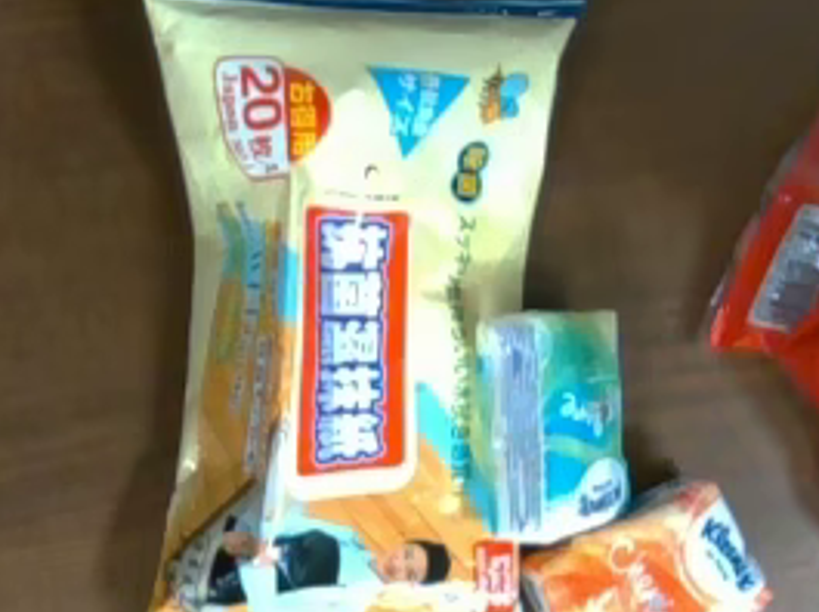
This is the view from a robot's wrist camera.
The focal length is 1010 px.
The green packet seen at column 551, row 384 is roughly 4 cm across.
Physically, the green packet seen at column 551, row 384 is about 7 cm in length.
